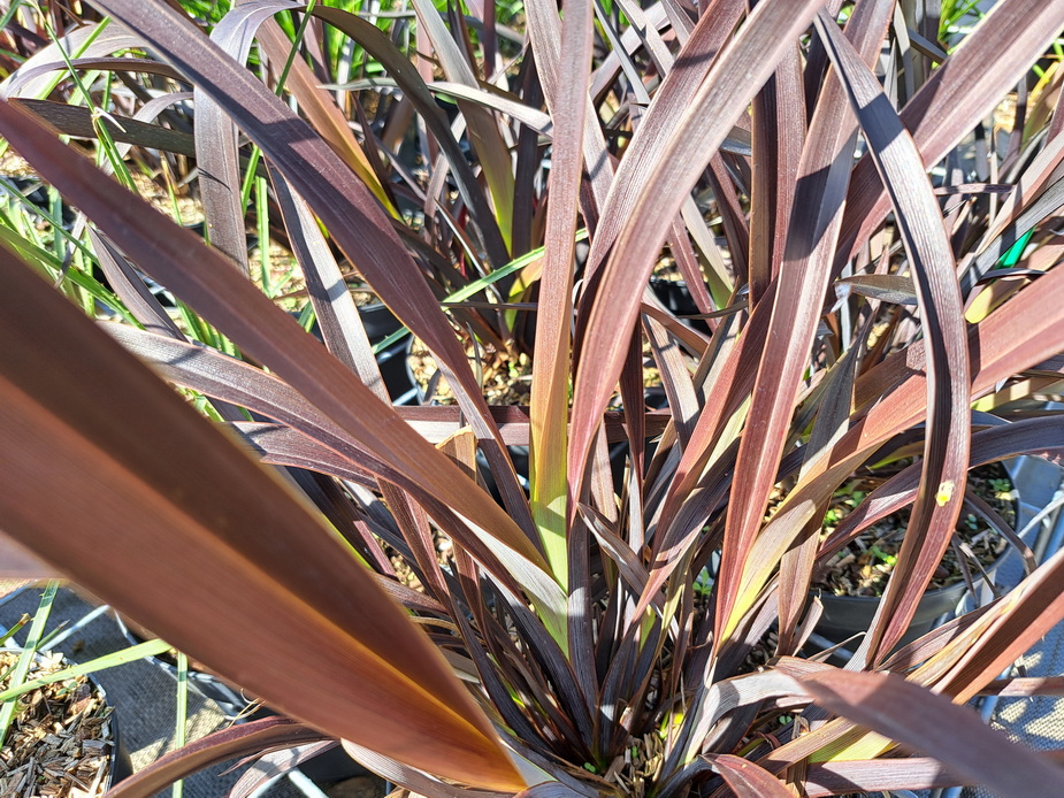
Input: I'd like to know which is nearer the camera: the burgundy strap-like leaf at (936, 336) or the surface at (142, 422).
Output: The surface at (142, 422)
Input: From the camera, how far is the surface at (155, 444)? (in inches)
Output: ~16.5 inches
Input: How far into the scene is the surface at (760, 30), counting from the camera? (in inches)
Output: ~21.3 inches
Input: Tell me the distance from the camera to the surface at (609, 336). (in inches)
Output: ~24.5 inches
Input: how far apart the burgundy strap-like leaf at (936, 336) and the surface at (142, 422)
(in inches)
Output: ~18.4 inches
